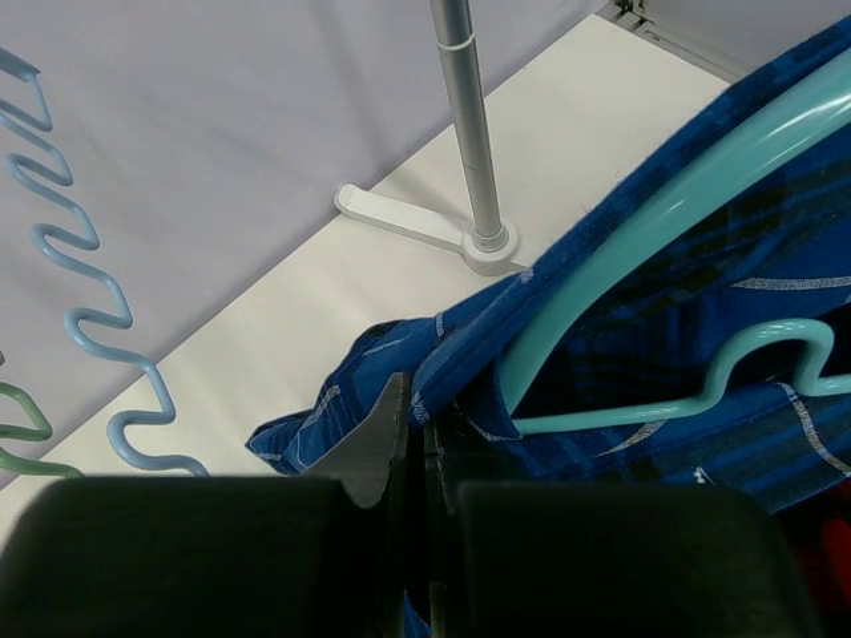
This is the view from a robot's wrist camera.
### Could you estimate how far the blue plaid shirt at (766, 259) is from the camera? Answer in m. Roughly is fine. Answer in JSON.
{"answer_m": 0.12}

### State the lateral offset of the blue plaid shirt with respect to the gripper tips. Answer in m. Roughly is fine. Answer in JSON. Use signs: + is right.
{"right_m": 0.08}

